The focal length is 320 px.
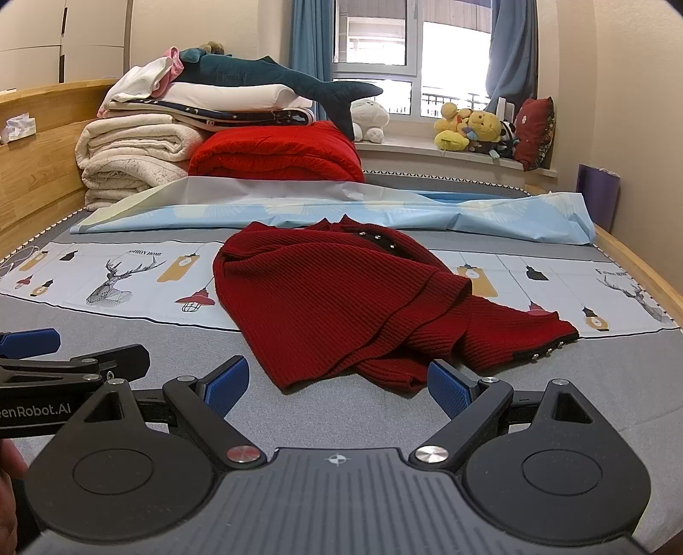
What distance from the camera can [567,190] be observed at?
128.2cm

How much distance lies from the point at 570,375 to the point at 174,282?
2.370ft

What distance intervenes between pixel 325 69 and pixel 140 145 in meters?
1.36

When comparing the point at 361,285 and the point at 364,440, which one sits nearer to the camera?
the point at 364,440

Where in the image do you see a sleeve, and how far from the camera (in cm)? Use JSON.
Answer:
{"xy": [525, 337], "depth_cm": 42.2}

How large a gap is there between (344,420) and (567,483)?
31.7cm

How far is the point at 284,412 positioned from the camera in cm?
34.3

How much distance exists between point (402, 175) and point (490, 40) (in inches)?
53.10

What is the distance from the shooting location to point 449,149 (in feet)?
4.46

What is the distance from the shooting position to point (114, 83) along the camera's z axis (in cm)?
107.1

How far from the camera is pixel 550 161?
1.29 m

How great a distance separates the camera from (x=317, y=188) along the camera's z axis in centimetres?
97.1

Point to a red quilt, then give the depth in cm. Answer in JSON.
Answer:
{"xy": [278, 154], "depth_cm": 91.0}

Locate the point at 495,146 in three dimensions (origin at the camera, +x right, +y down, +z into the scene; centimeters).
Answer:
(80.9, -72.3, 140.0)

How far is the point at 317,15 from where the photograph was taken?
4.980ft

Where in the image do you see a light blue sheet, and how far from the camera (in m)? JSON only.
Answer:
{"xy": [384, 209], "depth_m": 0.912}

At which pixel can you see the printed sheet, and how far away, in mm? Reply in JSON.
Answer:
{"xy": [106, 278], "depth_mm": 597}

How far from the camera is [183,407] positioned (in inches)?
2.88

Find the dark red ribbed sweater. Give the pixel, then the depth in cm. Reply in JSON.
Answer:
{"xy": [341, 299], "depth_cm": 46.2}

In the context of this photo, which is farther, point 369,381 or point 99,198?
point 99,198

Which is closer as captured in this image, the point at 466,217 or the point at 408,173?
the point at 466,217

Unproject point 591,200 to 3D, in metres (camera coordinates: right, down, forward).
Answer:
(1.131, -0.389, 1.068)
